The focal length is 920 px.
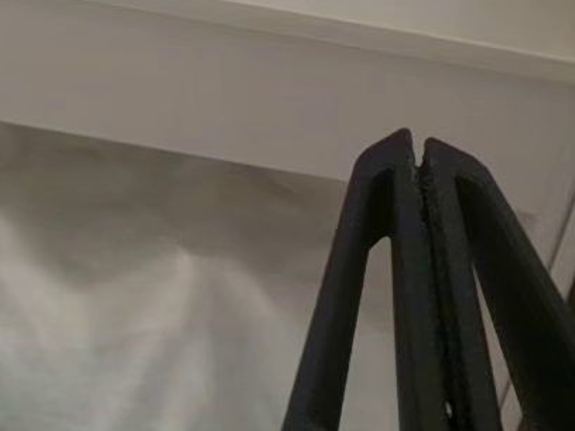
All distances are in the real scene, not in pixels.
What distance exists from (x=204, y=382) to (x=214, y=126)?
294mm

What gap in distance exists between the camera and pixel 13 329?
0.789 m

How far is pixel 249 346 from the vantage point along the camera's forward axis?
0.773 metres

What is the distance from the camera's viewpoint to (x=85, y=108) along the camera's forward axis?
1.814 feet

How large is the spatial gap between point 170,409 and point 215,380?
45 mm

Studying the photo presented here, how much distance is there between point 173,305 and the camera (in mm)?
763

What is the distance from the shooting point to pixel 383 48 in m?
0.500

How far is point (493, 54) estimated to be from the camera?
49.3 centimetres

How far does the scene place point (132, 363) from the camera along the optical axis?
776 mm

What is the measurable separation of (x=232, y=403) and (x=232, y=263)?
0.391ft

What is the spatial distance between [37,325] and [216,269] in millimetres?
160

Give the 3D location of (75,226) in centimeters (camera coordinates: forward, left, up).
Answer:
(78.6, 17.7, -0.8)

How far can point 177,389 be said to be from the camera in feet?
2.536

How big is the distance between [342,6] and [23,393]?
0.479 m

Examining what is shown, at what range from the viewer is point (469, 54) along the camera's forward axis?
49.5 cm

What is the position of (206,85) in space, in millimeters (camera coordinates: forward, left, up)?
(531, 45, 75)

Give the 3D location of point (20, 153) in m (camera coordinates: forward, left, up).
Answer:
(0.822, 0.233, 0.056)
